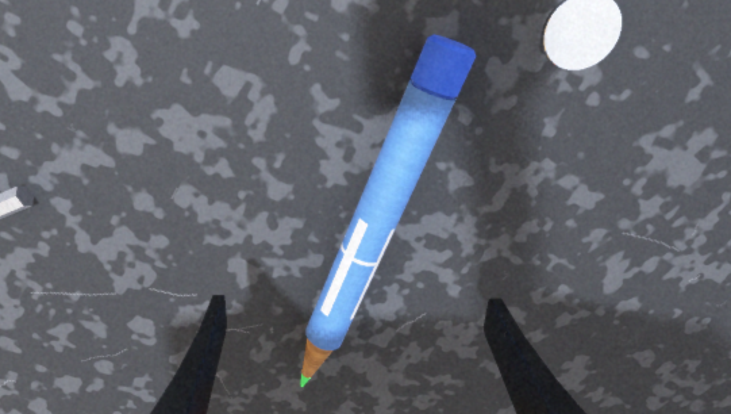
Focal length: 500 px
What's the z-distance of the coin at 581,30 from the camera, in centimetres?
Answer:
~12.9 cm
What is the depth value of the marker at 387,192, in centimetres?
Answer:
~13.5 cm
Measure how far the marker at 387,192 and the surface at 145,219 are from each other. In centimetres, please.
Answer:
~7.3 cm
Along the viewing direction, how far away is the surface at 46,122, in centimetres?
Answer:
~12.6 cm
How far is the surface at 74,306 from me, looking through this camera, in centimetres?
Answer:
~15.8 cm
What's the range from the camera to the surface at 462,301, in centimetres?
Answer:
~17.3 cm
